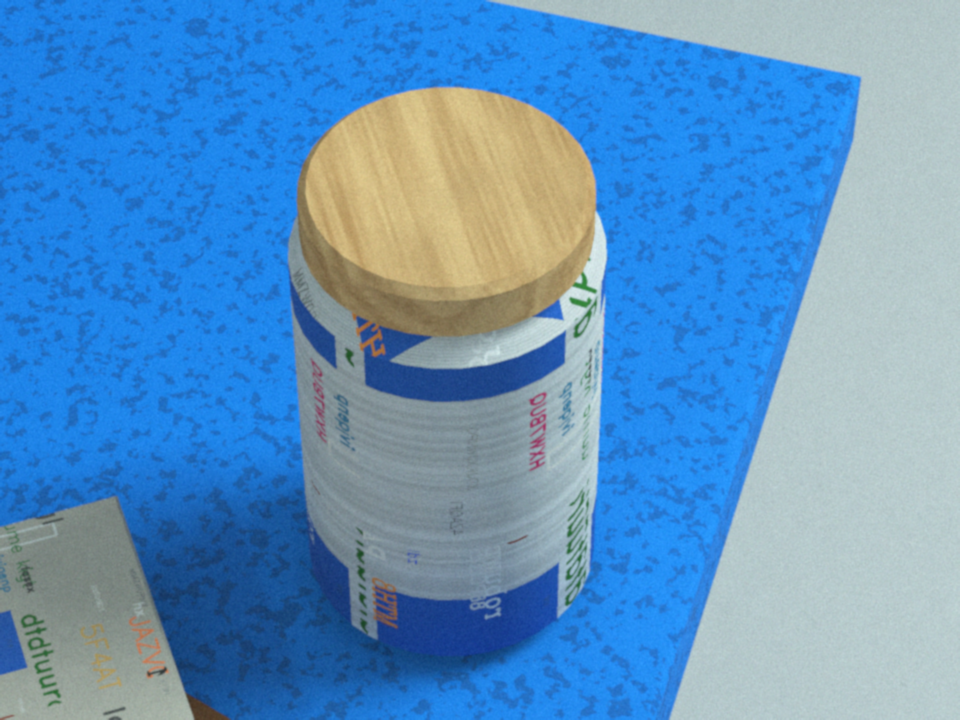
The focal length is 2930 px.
the jar at 449,367 distance to camera: 61.5 cm
direct distance pixel 82,345–pixel 285,394: 5.6 cm
pixel 618,684 depth estimate: 69.4 cm
